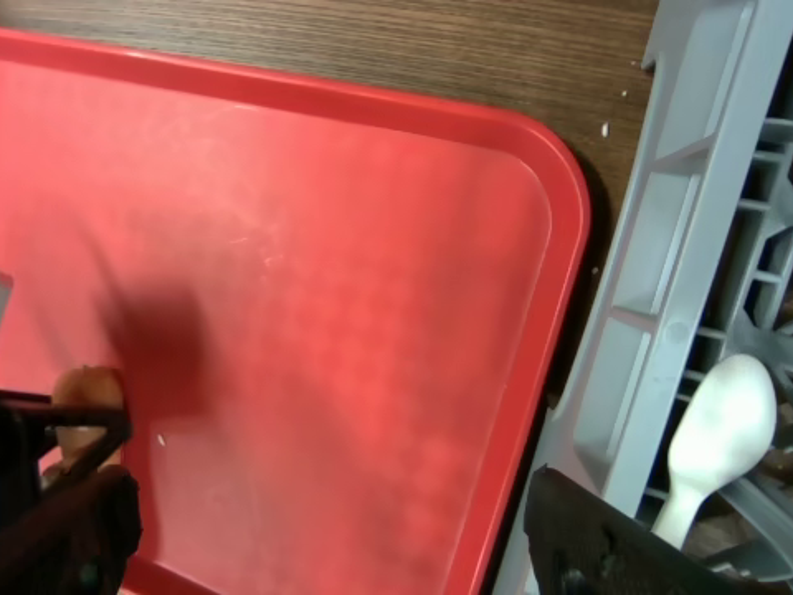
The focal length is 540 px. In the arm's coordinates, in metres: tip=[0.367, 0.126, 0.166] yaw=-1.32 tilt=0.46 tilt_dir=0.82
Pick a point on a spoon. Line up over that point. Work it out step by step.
Spoon: pixel (722, 438)
Where the gripper would land: (424, 351)
Error right in the picture ≈ 0.107 m
Error up in the picture ≈ -0.018 m
Picture right, in the arm's axes = (cos(yaw), sin(yaw)) = (cos(-1.32), sin(-1.32)) = (0.248, -0.969)
Picture up, in the arm's axes = (-sin(yaw), cos(yaw)) = (0.969, 0.248)
Move = error right × picture right + error up × picture up = 0.107 × (0.248, -0.969) + (-0.018) × (0.969, 0.248) = (0.009, -0.108) m
Target = tip + move = (0.367, 0.126) + (0.009, -0.108) = (0.376, 0.018) m
Length of the move = √(0.009² + (-0.108)²) = 0.108 m
Lined up before the move (within 0.02 m)? 0.108 ≥ 0.02, so no
